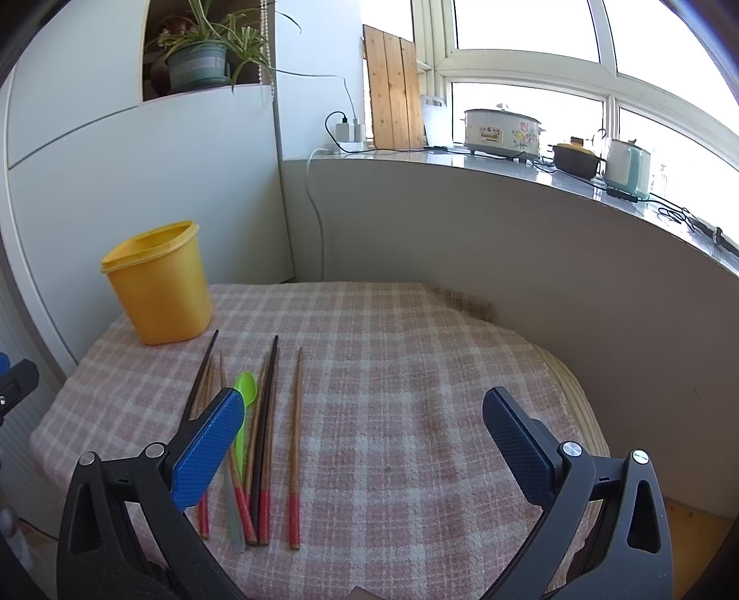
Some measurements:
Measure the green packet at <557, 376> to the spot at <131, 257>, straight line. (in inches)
not in this picture

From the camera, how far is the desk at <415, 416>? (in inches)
9.6

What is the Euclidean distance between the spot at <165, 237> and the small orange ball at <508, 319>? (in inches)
not visible

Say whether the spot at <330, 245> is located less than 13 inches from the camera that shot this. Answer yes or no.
no

